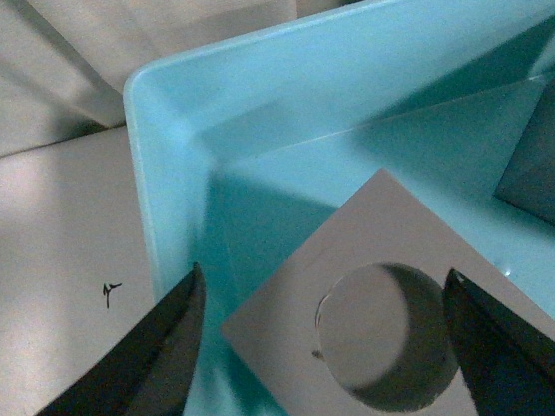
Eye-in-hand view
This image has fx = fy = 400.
### In this image, how far are the gripper's fingertips from the box at (258, 129)? Use m.
Around 0.144 m

